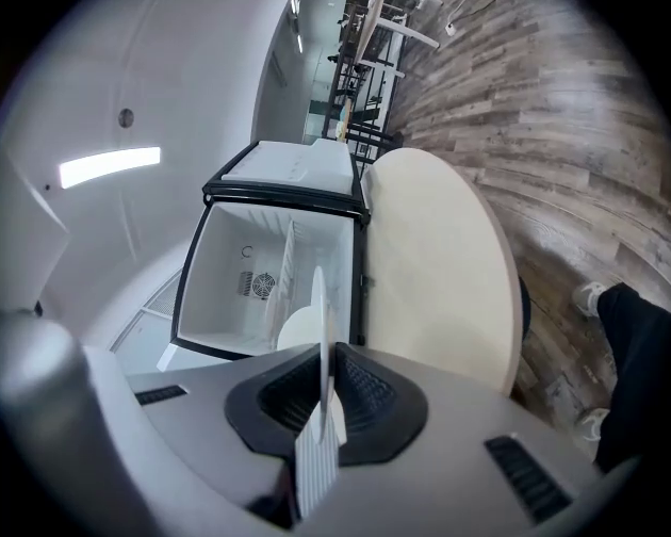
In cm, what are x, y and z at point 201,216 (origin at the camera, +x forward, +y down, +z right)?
(37.4, -14.9, -38.5)

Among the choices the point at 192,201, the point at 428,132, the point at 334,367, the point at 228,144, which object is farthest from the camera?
the point at 192,201

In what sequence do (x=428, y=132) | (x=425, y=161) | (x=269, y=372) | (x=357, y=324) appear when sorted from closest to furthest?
(x=269, y=372) → (x=425, y=161) → (x=357, y=324) → (x=428, y=132)

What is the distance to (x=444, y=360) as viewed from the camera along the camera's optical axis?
0.150m

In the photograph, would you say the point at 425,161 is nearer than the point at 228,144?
Yes

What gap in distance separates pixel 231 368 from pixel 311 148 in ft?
2.245

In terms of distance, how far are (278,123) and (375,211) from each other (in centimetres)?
353.6

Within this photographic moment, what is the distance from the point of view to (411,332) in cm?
22.1

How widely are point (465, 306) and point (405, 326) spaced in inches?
4.62

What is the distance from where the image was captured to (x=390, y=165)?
1.120ft

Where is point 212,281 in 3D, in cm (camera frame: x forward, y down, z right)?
(42.1, 4.1, -37.5)

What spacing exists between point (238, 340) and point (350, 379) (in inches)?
16.84

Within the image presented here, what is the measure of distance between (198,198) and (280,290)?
10.756 ft

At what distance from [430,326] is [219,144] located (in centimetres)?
339.8

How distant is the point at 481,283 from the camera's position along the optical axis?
12.2 cm

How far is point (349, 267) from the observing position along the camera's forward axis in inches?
16.43

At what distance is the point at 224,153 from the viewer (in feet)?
6.622

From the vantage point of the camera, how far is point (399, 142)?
1.712 metres

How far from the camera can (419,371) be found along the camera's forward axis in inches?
2.61

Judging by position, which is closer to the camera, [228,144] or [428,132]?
[428,132]

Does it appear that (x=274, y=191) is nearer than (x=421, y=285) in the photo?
No

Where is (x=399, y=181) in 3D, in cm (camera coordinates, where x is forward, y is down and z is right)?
(29.6, -17.8, 13.3)

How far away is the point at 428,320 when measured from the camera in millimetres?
190
